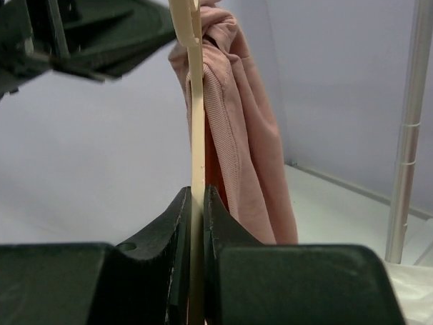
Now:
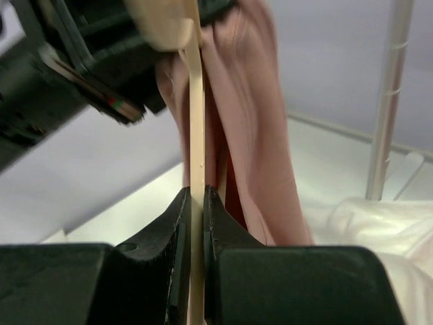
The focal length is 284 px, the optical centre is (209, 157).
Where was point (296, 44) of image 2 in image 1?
[318, 108]
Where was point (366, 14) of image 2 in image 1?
[384, 89]
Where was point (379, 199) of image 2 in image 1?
[399, 262]
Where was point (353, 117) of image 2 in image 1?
[372, 179]
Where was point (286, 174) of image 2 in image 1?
moved
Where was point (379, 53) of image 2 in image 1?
[396, 123]
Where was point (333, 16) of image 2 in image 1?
[353, 87]
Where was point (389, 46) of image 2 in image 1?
[404, 125]
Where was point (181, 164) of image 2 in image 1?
hidden
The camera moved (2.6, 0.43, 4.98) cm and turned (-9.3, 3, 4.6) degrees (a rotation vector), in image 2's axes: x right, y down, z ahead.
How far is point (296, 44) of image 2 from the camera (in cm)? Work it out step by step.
In image 1: (318, 108)
Lens distortion: small
Without the rotation = (318, 108) rotated by (9.3, -3, -4.6) degrees = (299, 52)
Shift in y = 52 - 44 = 8 px, too small to triangulate
Estimated depth ~ 75.1 cm
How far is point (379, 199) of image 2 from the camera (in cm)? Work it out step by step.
In image 1: (399, 262)
Lens distortion: small
Without the rotation = (399, 262) rotated by (9.3, -3, -4.6) degrees = (377, 196)
Shift in y = 196 - 199 = -3 px, too small to triangulate
Estimated depth ~ 45.0 cm
